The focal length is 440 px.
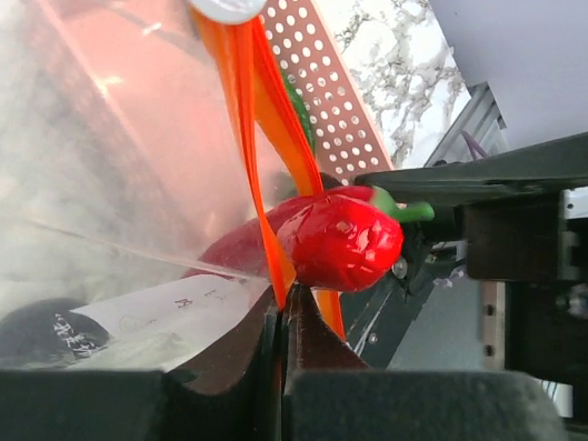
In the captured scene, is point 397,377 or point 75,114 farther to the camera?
point 75,114

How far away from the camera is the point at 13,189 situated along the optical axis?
0.293 m

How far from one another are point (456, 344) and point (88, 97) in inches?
21.76

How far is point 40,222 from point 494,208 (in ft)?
0.936

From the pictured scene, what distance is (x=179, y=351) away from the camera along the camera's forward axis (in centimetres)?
35.2

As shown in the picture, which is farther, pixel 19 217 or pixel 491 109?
pixel 491 109

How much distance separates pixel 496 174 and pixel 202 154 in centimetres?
26.9

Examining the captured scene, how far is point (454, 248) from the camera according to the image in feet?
2.059

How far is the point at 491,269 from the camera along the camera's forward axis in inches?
7.92

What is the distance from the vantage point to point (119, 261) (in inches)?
13.06

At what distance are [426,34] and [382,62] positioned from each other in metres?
0.125

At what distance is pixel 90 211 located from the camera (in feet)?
1.057

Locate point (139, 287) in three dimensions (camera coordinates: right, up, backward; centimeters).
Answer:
(-12.0, -5.2, -33.9)

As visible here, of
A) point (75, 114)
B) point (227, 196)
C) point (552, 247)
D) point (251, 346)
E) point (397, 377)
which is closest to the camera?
point (397, 377)

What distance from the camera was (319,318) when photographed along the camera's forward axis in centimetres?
10.8

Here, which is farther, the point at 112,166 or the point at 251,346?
the point at 112,166

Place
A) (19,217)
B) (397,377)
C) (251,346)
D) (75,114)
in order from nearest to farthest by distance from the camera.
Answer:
(397,377)
(251,346)
(19,217)
(75,114)

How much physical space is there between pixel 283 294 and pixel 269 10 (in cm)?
34.9

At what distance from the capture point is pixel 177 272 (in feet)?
1.182

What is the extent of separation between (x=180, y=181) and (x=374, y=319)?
27.9cm

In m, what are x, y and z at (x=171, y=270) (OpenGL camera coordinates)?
(-0.100, -0.041, -0.357)

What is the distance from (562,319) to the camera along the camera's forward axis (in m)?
0.180

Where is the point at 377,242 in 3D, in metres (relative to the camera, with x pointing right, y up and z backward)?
(0.025, -0.007, -0.127)
